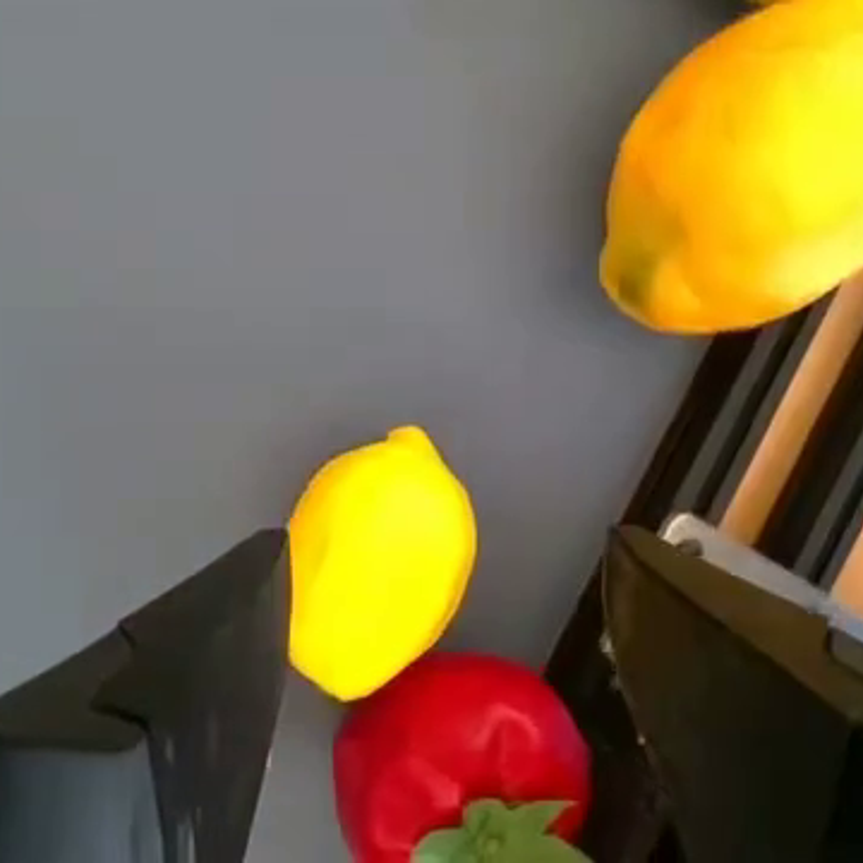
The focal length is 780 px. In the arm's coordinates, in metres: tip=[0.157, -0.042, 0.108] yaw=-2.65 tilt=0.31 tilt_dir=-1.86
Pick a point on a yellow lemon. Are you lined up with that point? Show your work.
Yellow lemon: at (382, 523)
Going straight down, the gripper lands at: (329, 435)
Gap right in the image: about 0.007 m
Gap up in the image: about -0.016 m
Image right, in the arm's axes = (cos(yaw), sin(yaw)) = (cos(-2.65), sin(-2.65)) = (-0.882, -0.472)
Image up, in the arm's axes = (-sin(yaw), cos(yaw)) = (0.472, -0.882)
Move = gap right * image right + gap up * image up = 0.007 * (-0.882, -0.472) + (-0.016) * (0.472, -0.882) = (-0.014, 0.011) m
Goal = tip + move = (0.157, -0.042) + (-0.014, 0.011) = (0.143, -0.031) m
Length of the move = sqrt((-0.014)^2 + 0.011^2) = 0.018 m
Lined up (within 0.02 m)? 0.018 < 0.02, so yes
